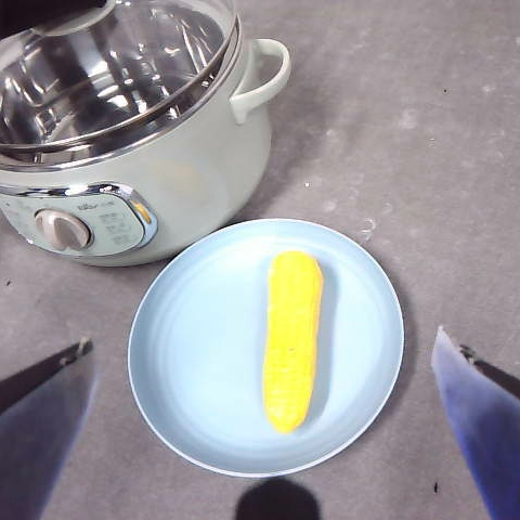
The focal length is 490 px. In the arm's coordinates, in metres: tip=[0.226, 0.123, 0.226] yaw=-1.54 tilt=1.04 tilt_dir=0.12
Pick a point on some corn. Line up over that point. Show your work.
Corn: at (294, 337)
Where the gripper would land: (315, 512)
Offset right in the image ≈ -0.006 m
Offset up in the image ≈ 0.098 m
Image right, in the arm's axes = (cos(yaw), sin(yaw)) = (cos(-1.54), sin(-1.54)) = (0.031, -1.000)
Image up, in the arm's axes = (-sin(yaw), cos(yaw)) = (1.000, 0.031)
Move = offset right * image right + offset up * image up = -0.006 * (0.031, -1.000) + 0.098 * (1.000, 0.031) = (0.098, 0.009) m
Goal = tip + move = (0.226, 0.123) + (0.098, 0.009) = (0.324, 0.132) m
Distance to move = sqrt(0.098^2 + 0.009^2) = 0.098 m
Lined up before the move (within 0.02 m)? 0.098 >= 0.02, so no
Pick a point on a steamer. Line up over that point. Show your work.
Steamer: at (207, 174)
Where the gripper would land: (315, 512)
Offset right in the image ≈ -0.064 m
Offset up in the image ≈ 0.214 m
Image right, in the arm's axes = (cos(yaw), sin(yaw)) = (cos(-1.54), sin(-1.54)) = (0.031, -1.000)
Image up, in the arm's axes = (-sin(yaw), cos(yaw)) = (1.000, 0.031)
Move = offset right * image right + offset up * image up = -0.064 * (0.031, -1.000) + 0.214 * (1.000, 0.031) = (0.212, 0.071) m
Goal = tip + move = (0.226, 0.123) + (0.212, 0.071) = (0.438, 0.194) m
Distance to move = sqrt(0.212^2 + 0.071^2) = 0.224 m
Lined up before the move (within 0.02 m)? 0.224 >= 0.02, so no
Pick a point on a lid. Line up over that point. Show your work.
Lid: at (131, 64)
Where the gripper would land: (315, 512)
Offset right in the image ≈ -0.155 m
Offset up in the image ≈ 0.388 m
Image right, in the arm's axes = (cos(yaw), sin(yaw)) = (cos(-1.54), sin(-1.54)) = (0.031, -1.000)
Image up, in the arm's axes = (-sin(yaw), cos(yaw)) = (1.000, 0.031)
Move = offset right * image right + offset up * image up = -0.155 * (0.031, -1.000) + 0.388 * (1.000, 0.031) = (0.383, 0.167) m
Goal = tip + move = (0.226, 0.123) + (0.383, 0.167) = (0.609, 0.290) m
Distance to move = sqrt(0.383^2 + 0.167^2) = 0.418 m
Lined up before the move (within 0.02 m)? 0.418 >= 0.02, so no
